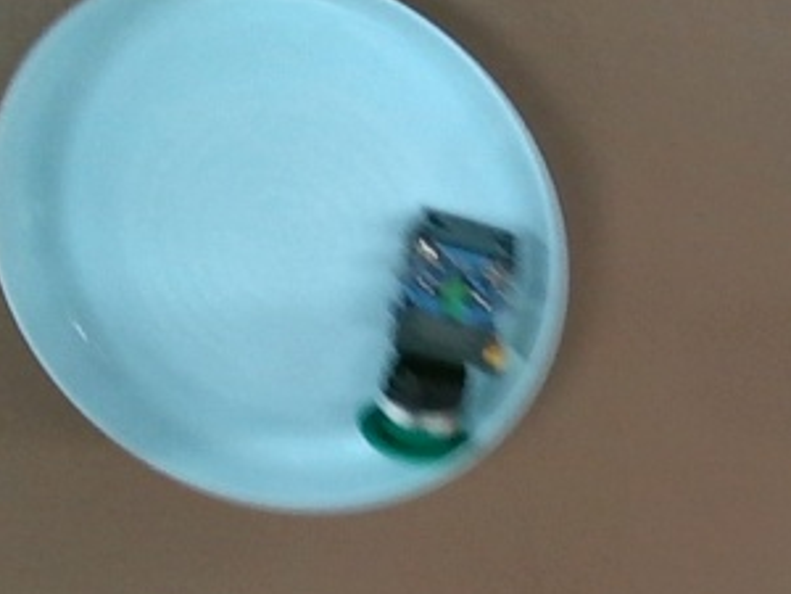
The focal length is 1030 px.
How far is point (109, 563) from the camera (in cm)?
41.7
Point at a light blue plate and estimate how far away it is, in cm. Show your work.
Position in the image: (225, 141)
Endpoints: (60, 18), (489, 447)
Span in the image = √((489 − 60)² + (447 − 18)²) = 607 px
Real span ≈ 18.7 cm
Distance from the camera = focal length × real span ÷ span in the image = 1030 × 18.7 ÷ 607 = 31.7 cm
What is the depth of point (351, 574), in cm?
41.4
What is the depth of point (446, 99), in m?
0.32
